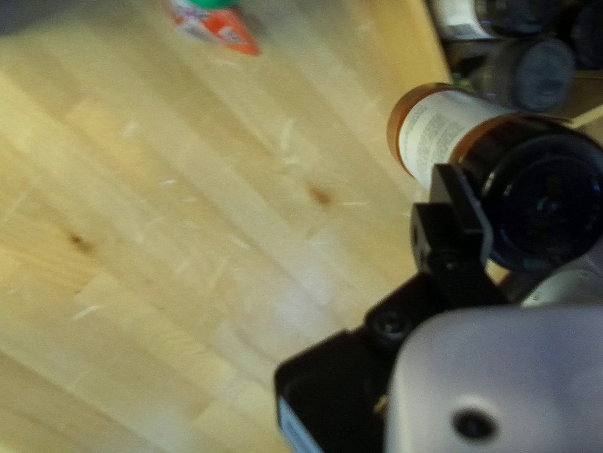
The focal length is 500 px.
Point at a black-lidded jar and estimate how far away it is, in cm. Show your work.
Location: (515, 72)
Opposite edges: (457, 78), (573, 73)
Size in the image = sqrt((573 - 457)^2 + (78 - 73)^2) = 116 px
Physical size ≈ 7.0 cm
Depth = focal length * physical size / size in the image = 500 * 7.0 / 116 = 30.2 cm
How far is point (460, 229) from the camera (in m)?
0.132
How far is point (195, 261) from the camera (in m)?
0.371
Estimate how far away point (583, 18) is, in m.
0.292
